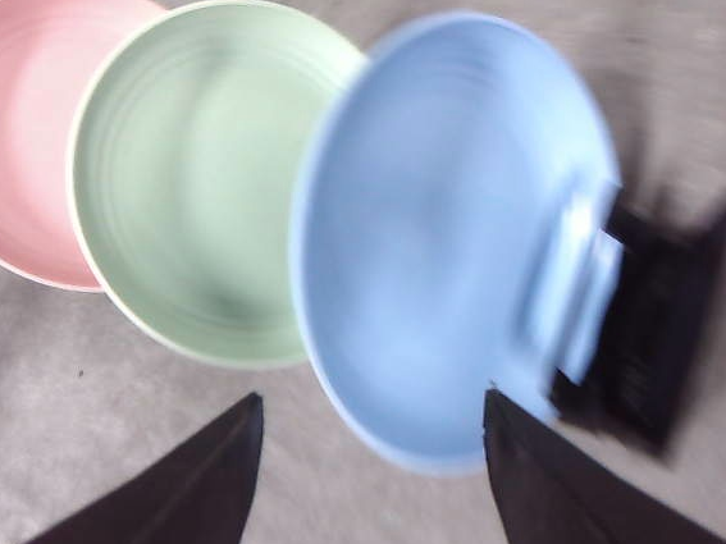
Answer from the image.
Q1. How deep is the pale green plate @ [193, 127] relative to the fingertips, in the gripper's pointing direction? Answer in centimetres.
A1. 22.3

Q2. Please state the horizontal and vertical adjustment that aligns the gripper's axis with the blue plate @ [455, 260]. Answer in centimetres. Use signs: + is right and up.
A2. (4.1, -2.5)

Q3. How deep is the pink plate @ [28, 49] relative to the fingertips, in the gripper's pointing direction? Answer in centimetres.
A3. 29.4

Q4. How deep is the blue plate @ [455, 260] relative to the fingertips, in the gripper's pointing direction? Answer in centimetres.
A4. 16.3

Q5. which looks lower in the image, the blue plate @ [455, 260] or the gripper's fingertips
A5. the gripper's fingertips

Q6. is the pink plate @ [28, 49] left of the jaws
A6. yes

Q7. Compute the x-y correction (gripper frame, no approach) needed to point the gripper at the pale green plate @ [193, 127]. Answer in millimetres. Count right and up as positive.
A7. (-97, 31)

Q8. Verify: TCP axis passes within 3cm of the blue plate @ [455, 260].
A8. no

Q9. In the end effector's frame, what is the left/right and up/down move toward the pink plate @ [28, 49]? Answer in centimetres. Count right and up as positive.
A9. (-21.9, 7.1)

